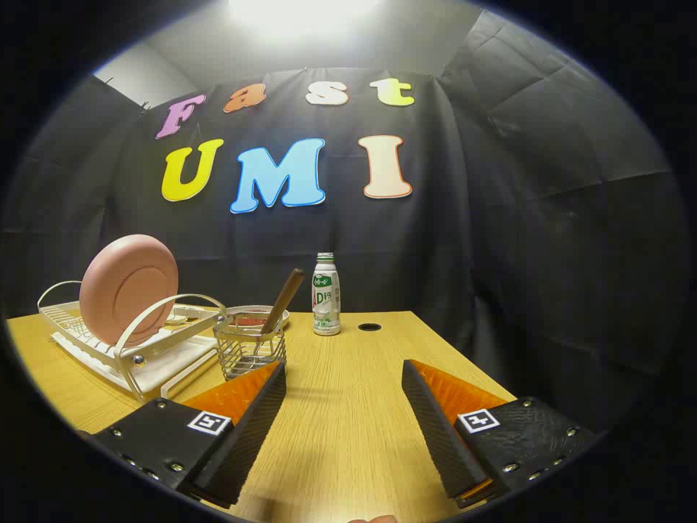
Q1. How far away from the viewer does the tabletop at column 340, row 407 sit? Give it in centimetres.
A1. 22.4 centimetres

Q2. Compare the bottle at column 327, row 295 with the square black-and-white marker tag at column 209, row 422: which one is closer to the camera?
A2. The square black-and-white marker tag

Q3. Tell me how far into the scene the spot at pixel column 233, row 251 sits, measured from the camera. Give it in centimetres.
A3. 75.0 centimetres

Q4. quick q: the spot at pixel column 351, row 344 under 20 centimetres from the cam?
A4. No

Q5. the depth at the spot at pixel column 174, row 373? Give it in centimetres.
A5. 21.5 centimetres

